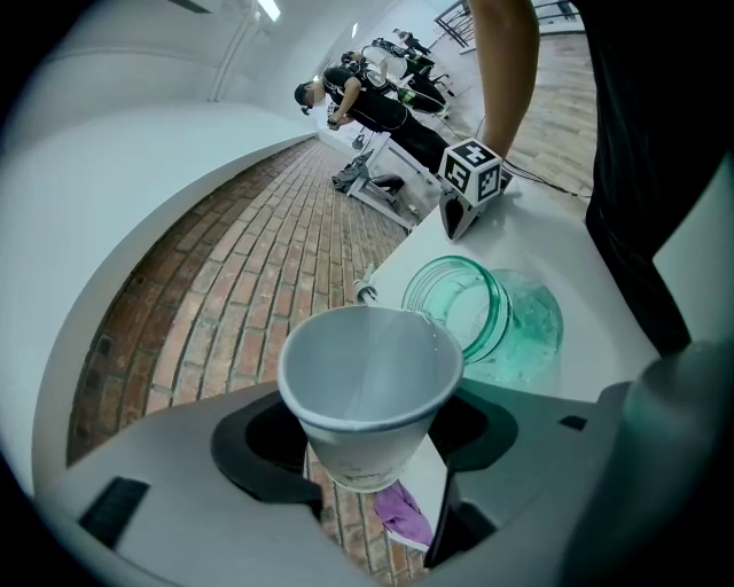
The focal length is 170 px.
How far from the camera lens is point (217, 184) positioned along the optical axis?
1.656 ft

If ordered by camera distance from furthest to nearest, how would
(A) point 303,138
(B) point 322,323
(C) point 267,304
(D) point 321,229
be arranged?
1. (A) point 303,138
2. (D) point 321,229
3. (C) point 267,304
4. (B) point 322,323

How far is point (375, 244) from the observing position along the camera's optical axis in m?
1.103

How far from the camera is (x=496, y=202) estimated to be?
0.996 ft

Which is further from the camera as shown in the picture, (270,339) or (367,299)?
(367,299)

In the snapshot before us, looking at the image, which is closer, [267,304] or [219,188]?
[267,304]

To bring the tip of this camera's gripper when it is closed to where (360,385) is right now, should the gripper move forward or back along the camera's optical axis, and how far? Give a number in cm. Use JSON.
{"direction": "back", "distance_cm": 2.4}

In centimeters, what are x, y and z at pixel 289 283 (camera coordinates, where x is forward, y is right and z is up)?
(54.7, -24.7, 2.3)

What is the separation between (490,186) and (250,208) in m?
0.843

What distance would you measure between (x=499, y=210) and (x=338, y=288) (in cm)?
56.2

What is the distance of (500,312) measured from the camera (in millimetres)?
74

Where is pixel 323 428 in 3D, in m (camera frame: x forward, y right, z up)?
(0.063, -0.018, -0.061)

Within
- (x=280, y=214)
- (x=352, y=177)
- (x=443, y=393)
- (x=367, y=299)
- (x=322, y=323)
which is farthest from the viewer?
(x=352, y=177)

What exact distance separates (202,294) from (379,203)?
1640mm

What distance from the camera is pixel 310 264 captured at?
657 mm

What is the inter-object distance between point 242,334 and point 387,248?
3.321 feet

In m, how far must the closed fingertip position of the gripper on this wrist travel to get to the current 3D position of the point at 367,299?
0.436

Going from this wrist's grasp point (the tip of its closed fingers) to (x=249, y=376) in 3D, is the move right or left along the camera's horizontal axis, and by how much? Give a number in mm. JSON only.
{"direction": "left", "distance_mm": 268}

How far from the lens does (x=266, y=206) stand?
0.709 m

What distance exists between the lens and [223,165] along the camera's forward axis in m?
0.472

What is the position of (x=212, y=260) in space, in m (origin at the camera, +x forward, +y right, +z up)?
(0.421, -0.457, 0.091)

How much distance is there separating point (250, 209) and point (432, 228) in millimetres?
738

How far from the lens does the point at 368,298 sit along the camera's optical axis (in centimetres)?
55.0

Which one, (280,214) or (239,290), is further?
(280,214)

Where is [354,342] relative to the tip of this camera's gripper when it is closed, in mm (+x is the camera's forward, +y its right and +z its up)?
(-9, -13, 22)

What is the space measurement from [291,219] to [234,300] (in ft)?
1.687

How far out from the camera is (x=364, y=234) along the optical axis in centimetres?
110.1
